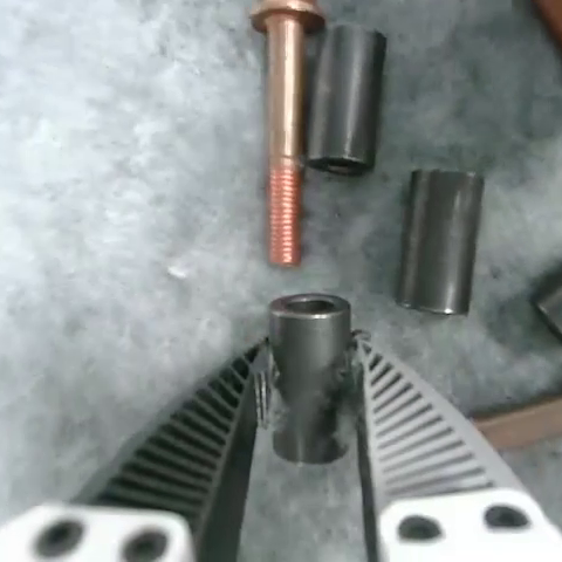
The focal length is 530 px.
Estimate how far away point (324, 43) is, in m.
0.129
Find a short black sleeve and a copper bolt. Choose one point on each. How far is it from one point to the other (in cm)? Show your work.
Short black sleeve: at (308, 377), depth ≈ 11.5 cm
Copper bolt: at (282, 130), depth ≈ 13.9 cm
Offset across the image ≈ 6.1 cm
Depth offset = 13.9 − 11.5 = 2.4 cm
Total distance = √(offset across the image² + depth offset²) = √(6.1² + 2.4²) = 6.6 cm
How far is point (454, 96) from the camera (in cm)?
13.4
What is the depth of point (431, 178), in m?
0.122
